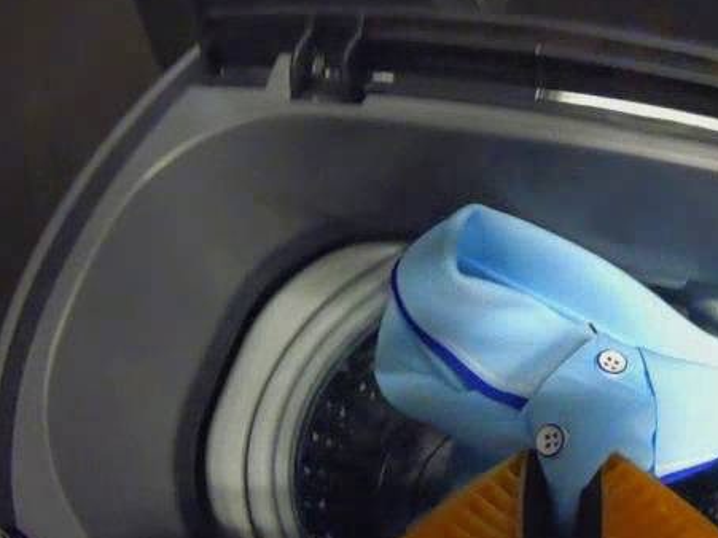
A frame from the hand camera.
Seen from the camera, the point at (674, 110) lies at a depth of 5.5 inches.
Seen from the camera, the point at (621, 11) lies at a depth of 4.9 inches.
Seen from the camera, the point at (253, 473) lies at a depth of 7.5 inches.
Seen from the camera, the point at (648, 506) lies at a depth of 3.7 inches.
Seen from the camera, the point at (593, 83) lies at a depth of 5.7 inches.
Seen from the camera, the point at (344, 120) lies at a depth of 6.6 inches.
